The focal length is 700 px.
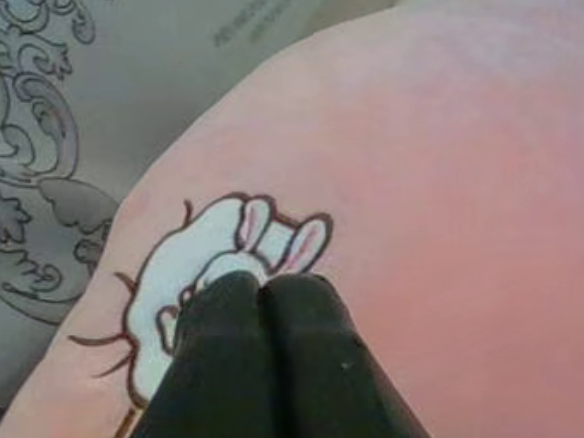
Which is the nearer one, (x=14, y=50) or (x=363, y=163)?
(x=363, y=163)

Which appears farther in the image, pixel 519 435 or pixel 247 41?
pixel 247 41

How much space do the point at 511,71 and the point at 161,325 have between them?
15.9cm

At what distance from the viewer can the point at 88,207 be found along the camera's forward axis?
0.364m

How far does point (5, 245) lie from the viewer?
303 mm

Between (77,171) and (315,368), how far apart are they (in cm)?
32.0

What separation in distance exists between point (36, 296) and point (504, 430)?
0.727 feet

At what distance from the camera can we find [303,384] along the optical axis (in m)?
0.070

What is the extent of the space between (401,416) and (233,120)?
9.42 inches

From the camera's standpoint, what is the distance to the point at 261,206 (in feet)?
0.760

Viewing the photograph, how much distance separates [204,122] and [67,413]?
15.5 centimetres

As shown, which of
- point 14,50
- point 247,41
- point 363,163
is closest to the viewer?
point 363,163

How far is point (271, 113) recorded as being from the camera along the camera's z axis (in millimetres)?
285

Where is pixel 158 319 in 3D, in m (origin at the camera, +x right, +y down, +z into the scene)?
(-0.042, 0.032, 0.215)

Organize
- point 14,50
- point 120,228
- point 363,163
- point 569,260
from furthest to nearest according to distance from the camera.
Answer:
1. point 14,50
2. point 120,228
3. point 363,163
4. point 569,260

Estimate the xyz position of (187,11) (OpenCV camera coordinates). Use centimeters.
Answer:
(-7.9, -15.6, 52.8)

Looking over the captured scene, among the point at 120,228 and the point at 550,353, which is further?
the point at 120,228

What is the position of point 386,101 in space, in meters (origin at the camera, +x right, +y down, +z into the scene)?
(0.033, -0.042, 0.261)

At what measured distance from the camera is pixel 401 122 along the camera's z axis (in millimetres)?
245

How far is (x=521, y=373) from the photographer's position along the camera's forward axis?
0.543 feet

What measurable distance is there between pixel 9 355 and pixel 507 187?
0.684 ft

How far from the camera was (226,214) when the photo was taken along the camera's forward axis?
0.237 meters

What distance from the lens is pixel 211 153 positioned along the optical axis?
28.2 cm
